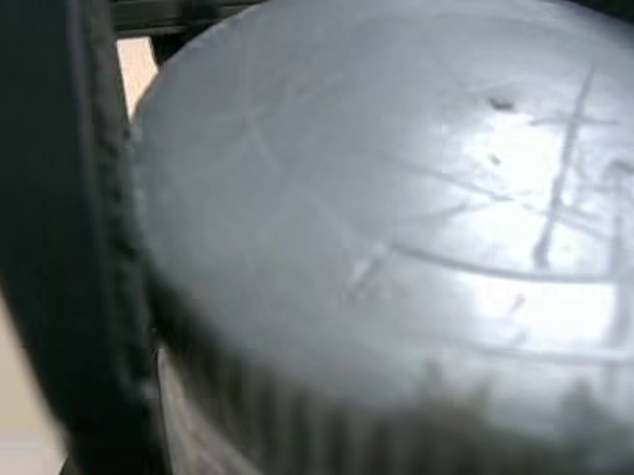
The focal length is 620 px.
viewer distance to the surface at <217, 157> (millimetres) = 63
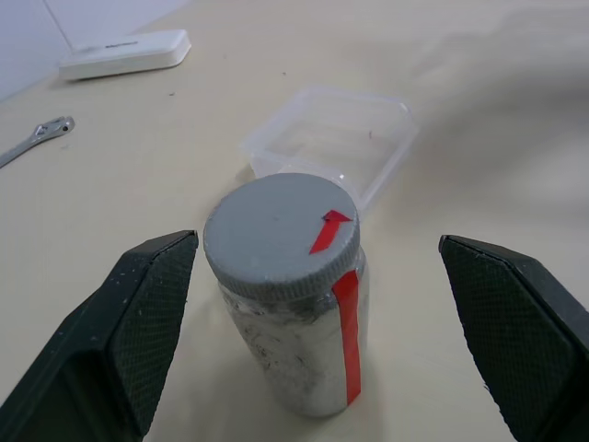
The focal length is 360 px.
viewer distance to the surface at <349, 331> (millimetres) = 120
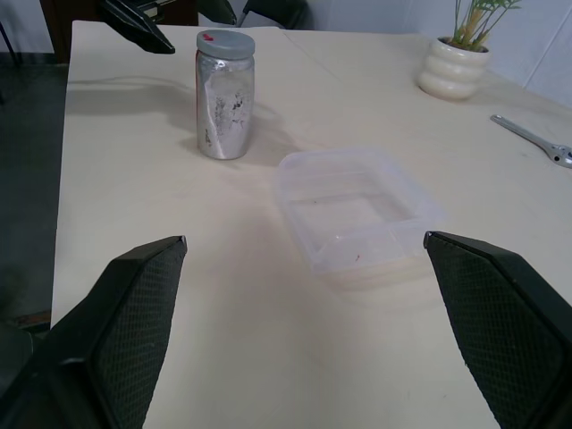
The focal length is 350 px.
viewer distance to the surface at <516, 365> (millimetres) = 66
